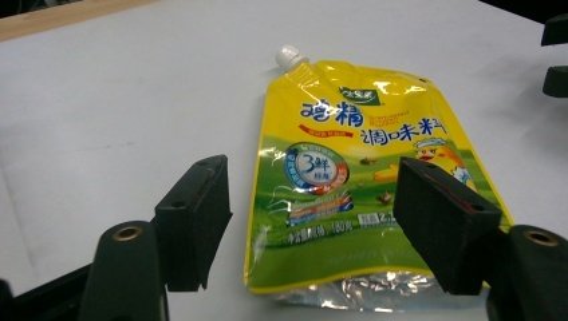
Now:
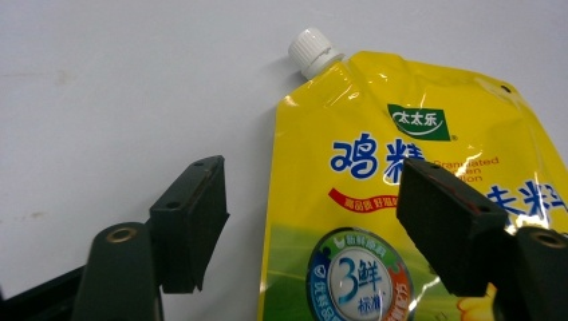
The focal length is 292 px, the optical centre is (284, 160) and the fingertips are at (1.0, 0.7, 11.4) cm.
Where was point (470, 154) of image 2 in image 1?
[392, 111]
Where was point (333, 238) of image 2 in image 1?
[300, 145]
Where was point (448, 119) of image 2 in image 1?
[379, 95]
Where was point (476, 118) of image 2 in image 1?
[398, 94]
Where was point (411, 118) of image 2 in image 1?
[355, 94]
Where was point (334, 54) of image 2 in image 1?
[301, 57]
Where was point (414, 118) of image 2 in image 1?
[357, 94]
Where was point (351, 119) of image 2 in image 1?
[314, 93]
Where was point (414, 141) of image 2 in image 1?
[356, 105]
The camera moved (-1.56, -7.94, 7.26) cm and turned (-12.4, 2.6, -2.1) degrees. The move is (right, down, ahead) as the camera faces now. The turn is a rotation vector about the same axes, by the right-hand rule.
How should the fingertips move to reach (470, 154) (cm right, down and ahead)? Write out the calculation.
Same point in image 1: (392, 111)
Lens distortion: small
With the camera's turn undone = (392, 111) rotated by (12.4, -2.6, 2.1) degrees = (386, 48)
Parallax in y = 48 - 154 = -106 px
Pixels from centre = 48 - 160 = -112 px
Depth = (focal length × move down - pixels from centre × move ahead) / parallax = (292 × (-7.94) - (-112) × 7.26) / (-106) = (-2318.48 - (-813.12)) / (-106) = -1505.36 / (-106) = 14.2 cm
Right of the camera ≈ 9.2 cm
Down from the camera ≈ -0.3 cm
From the fingertips = (right, down, depth) - fingertips = (9.2, -0.3, 14.2) - (1.0, 0.7, 11.4) = (8.2, -1.0, 2.8) cm
Between the fingers? no
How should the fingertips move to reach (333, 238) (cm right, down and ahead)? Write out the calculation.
Same point in image 1: (300, 145)
Lens distortion: small
With the camera's turn undone = (300, 145) rotated by (12.4, -2.6, 2.1) degrees = (289, 80)
Parallax in y = 80 - 238 = -158 px
Pixels from centre = 80 - 160 = -80 px
Depth = (focal length × move down - pixels from centre × move ahead) / parallax = (292 × (-7.94) - (-80) × 7.26) / (-158) = (-2318.48 - (-580.8)) / (-158) = -1737.68 / (-158) = 11.0 cm
Right of the camera = (x - centre x) × depth / focal length = (333 - 284) × 11.0 / 292 = 1.8 cm
Down from the camera = (y - centre y) × depth / focal length = (238 - 160) × 11.0 / 292 = 2.9 cm
From the fingertips = (right, down, depth) - fingertips = (1.8, 2.9, 11.0) - (1.0, 0.7, 11.4) = (0.8, 2.2, -0.4) cm
Between the fingers? no
